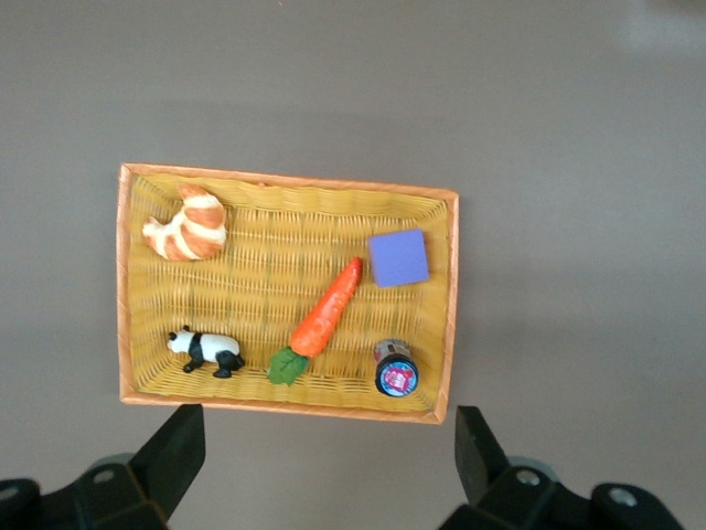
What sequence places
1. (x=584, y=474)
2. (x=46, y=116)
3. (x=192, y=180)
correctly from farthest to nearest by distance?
(x=584, y=474) > (x=46, y=116) > (x=192, y=180)

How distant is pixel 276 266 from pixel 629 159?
1.610 feet

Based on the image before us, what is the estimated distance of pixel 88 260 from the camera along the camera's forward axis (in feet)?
1.821

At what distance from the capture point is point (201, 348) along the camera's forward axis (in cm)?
53.2

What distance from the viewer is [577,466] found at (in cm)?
60.1

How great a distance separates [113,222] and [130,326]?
0.471ft

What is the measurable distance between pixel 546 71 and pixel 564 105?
1.97 inches

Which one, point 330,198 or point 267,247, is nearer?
point 330,198

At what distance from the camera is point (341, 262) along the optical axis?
1.839ft

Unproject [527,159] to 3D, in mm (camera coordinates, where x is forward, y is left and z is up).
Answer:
(562, -226, 145)

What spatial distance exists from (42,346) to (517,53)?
2.407 feet

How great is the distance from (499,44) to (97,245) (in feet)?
1.913

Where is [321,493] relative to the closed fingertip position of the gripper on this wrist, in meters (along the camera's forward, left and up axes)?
(0.428, 0.038, -0.249)

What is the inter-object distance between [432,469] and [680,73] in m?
0.626

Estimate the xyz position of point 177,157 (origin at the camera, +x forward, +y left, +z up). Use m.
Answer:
(0.548, 0.231, 0.145)

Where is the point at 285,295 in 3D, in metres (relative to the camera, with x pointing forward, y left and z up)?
(0.562, 0.094, -0.034)

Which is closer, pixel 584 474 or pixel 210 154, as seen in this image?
pixel 210 154

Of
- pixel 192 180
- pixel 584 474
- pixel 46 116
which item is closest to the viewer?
pixel 192 180

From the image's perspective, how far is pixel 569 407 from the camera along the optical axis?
23.37 inches

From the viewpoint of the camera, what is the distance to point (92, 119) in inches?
21.26

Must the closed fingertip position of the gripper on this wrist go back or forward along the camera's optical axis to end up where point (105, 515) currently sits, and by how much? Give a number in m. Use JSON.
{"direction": "back", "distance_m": 0.076}

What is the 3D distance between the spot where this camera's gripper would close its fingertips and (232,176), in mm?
390

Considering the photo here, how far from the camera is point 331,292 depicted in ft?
1.759

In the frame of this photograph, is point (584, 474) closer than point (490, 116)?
No

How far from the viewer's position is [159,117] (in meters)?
0.543

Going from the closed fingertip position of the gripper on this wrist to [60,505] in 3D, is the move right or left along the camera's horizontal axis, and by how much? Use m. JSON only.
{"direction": "left", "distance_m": 0.060}

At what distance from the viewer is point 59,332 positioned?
22.12 inches
